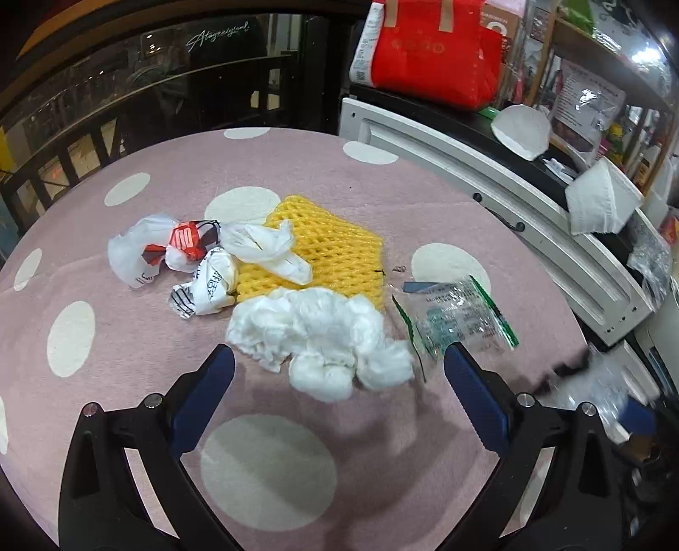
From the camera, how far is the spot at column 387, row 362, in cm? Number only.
10.9
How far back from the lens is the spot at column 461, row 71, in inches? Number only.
12.5
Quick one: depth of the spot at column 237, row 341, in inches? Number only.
5.0
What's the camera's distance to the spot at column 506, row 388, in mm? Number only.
72
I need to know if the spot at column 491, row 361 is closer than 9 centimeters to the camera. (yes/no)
No
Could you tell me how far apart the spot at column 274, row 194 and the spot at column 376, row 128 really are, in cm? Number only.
35.7
